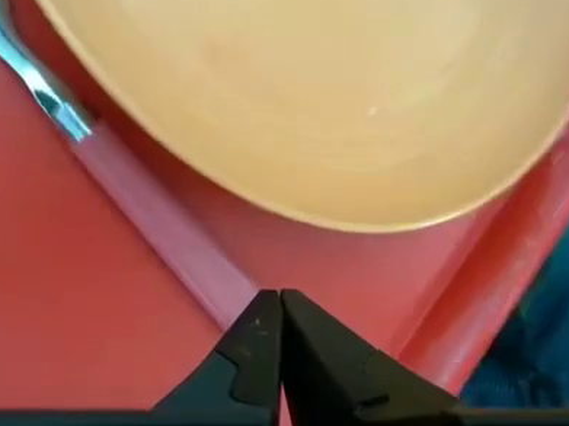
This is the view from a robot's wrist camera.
please estimate depth for the plate at pixel [344, 83]
16.6 cm
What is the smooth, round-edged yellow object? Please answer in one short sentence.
It is a yellow dish, such as a plate or shallow bowl.
What's the depth to the spot at [47, 170]?
13.2 cm
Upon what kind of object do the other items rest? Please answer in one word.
Tray
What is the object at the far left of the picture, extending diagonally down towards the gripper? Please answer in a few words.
A utensil with a pink handle
